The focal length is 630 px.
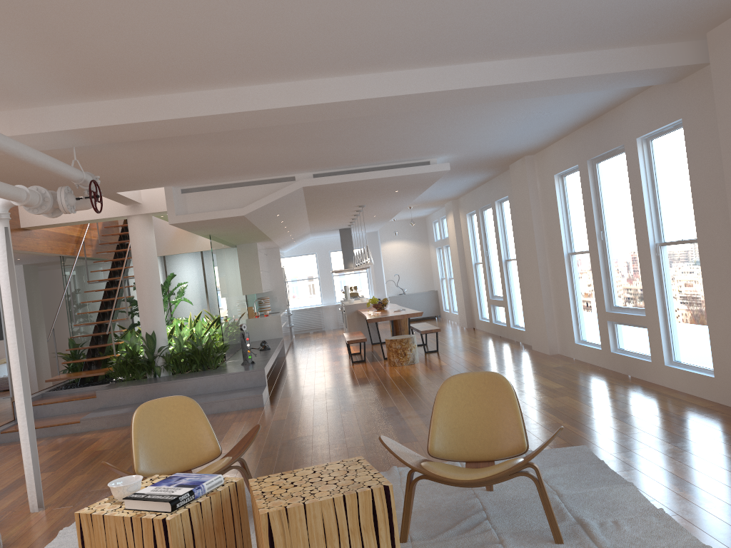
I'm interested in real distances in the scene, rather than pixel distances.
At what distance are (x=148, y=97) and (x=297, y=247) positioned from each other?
516 inches

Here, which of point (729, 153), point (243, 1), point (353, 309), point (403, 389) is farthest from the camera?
point (353, 309)

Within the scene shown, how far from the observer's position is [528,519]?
3340mm

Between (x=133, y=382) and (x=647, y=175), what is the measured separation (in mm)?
6590

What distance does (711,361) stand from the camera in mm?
5288

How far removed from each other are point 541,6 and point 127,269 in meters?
8.96

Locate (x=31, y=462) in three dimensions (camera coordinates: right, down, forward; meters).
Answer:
(-2.39, 1.35, 4.52)

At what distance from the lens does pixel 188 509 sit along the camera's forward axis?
2640 mm

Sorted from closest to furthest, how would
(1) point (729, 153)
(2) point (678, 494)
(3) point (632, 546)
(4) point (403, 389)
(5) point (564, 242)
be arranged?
(3) point (632, 546), (2) point (678, 494), (1) point (729, 153), (4) point (403, 389), (5) point (564, 242)

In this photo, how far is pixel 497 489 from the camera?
12.6 ft

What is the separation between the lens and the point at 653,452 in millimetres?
4142

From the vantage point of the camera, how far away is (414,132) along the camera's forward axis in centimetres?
616

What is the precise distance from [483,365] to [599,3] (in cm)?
543

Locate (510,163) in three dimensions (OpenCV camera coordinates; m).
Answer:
(2.07, -1.58, 9.06)

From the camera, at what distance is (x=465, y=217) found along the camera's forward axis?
12722 mm

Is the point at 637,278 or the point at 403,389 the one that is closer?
the point at 637,278

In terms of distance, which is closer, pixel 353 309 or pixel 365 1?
pixel 365 1

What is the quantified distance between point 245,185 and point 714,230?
5065mm

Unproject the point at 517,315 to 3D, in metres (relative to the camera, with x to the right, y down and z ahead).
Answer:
(2.50, 0.69, 10.42)

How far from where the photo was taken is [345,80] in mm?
4467

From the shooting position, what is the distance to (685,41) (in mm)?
4654

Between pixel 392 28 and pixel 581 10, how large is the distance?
3.76ft
